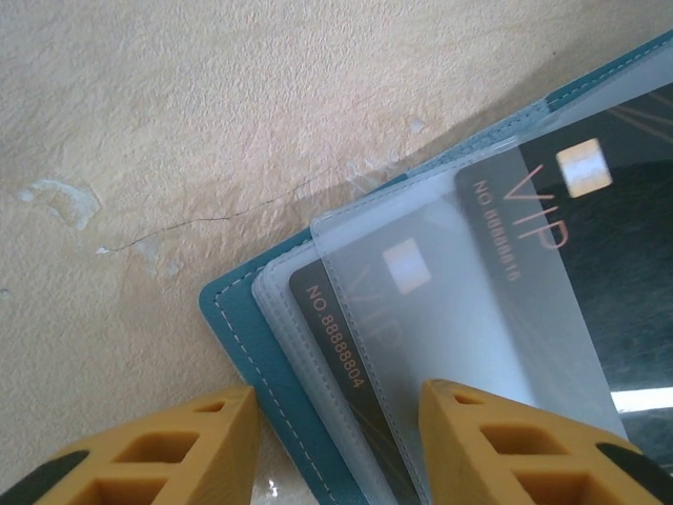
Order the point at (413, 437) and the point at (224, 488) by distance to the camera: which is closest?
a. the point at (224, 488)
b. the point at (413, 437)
a. the point at (224, 488)
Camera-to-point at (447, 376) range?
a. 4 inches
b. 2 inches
a. 4 inches
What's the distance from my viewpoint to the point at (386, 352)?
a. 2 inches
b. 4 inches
b. 4 inches
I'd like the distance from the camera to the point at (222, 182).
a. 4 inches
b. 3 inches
a. 4 inches
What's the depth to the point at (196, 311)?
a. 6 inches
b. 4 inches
b. 4 inches
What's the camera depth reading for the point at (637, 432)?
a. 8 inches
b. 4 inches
b. 4 inches
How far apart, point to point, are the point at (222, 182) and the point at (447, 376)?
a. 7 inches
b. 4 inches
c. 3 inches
c. 3 inches
